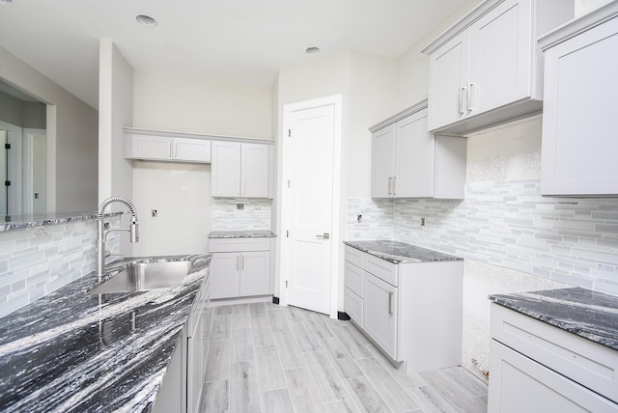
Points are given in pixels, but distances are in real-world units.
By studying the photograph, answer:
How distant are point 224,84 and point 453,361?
4.25 metres

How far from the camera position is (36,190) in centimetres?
438

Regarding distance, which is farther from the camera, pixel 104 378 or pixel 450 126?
pixel 450 126

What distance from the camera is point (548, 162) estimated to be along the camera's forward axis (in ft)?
4.39

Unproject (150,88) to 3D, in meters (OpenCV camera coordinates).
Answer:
(-2.15, -1.60, 3.59)

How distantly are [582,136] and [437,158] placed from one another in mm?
1005

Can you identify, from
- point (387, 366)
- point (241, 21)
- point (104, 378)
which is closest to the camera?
point (104, 378)

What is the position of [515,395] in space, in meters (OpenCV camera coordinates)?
(0.97, 0.89, 1.25)

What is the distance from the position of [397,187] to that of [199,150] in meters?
2.48

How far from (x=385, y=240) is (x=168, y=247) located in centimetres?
290

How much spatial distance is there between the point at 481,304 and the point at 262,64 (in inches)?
136

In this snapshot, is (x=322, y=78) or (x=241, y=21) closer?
(x=241, y=21)

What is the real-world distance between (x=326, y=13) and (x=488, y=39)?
1.45 metres

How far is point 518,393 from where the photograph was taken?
123 cm

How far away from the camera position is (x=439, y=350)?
215 centimetres

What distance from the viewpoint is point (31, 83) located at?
3576mm

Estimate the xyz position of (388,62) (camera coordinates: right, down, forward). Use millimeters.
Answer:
(953, -1727, 3182)

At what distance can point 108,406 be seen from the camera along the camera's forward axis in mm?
606

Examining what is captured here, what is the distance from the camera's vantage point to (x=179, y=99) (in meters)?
3.71

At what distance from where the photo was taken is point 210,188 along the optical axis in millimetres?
3682

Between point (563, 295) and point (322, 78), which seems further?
point (322, 78)

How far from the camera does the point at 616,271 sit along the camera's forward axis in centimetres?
134

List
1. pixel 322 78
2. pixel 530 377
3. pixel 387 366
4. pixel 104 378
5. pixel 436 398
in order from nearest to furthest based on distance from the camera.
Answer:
pixel 104 378 → pixel 530 377 → pixel 436 398 → pixel 387 366 → pixel 322 78
